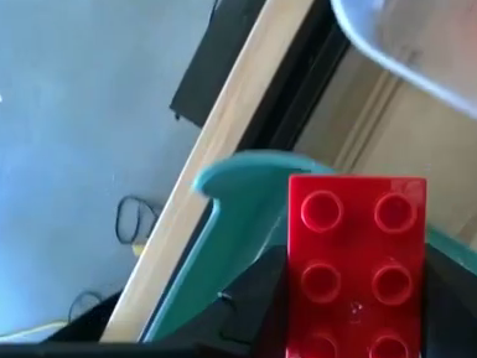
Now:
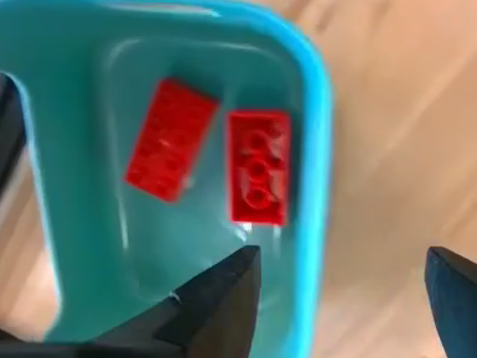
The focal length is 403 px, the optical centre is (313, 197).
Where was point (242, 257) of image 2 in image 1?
on the gripper
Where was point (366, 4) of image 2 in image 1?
out of view
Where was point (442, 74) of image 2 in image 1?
out of view
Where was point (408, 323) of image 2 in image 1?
out of view
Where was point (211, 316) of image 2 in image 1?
on the gripper
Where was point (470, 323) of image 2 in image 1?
on the gripper
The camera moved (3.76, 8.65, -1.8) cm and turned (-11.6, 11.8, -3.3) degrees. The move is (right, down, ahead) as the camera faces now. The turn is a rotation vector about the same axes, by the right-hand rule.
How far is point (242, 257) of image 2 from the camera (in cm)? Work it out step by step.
Same point in image 1: it moves with the camera, so can't triangulate
Depth ~ 9.6 cm
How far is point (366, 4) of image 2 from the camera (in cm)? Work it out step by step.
Same point in image 1: out of view, so can't triangulate
Depth ~ 21.4 cm
